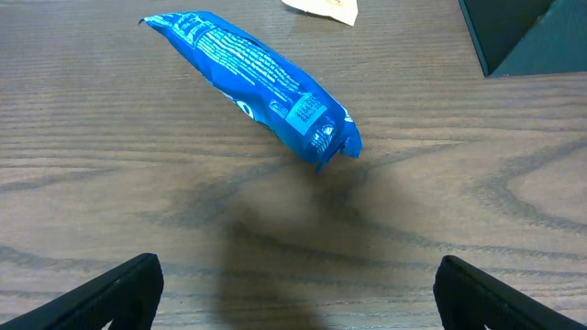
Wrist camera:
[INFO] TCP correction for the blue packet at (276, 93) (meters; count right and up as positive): [-0.012, +0.030]
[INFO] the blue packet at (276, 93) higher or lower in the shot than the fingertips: higher
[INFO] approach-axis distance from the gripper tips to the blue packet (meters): 0.119
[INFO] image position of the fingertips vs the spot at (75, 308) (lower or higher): higher
